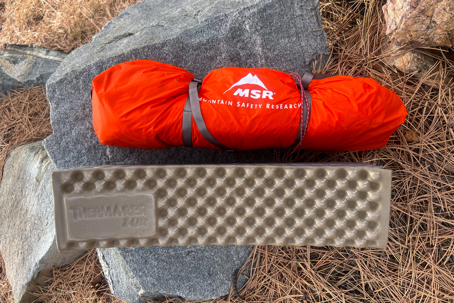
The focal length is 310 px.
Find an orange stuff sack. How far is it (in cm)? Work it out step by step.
Location: (239, 110)
Endpoints: (94, 103), (405, 116)
Size in pixels = sqrt((405 - 94)^2 + (116 - 103)^2) = 311 px
Real size: about 51.2 cm
Distance = focal length * real size / size in pixels = 310 * 51.2 / 311 = 51.0 cm
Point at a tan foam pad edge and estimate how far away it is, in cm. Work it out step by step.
Location: (222, 206)
Endpoints: (54, 206), (388, 204)
Size in pixels = sqrt((388 - 54)^2 + (206 - 204)^2) = 334 px
Real size: about 49.1 cm
Distance = focal length * real size / size in pixels = 310 * 49.1 / 334 = 45.6 cm
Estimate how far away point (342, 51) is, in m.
0.627
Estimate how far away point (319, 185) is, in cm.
45.6
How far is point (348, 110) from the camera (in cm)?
50.5
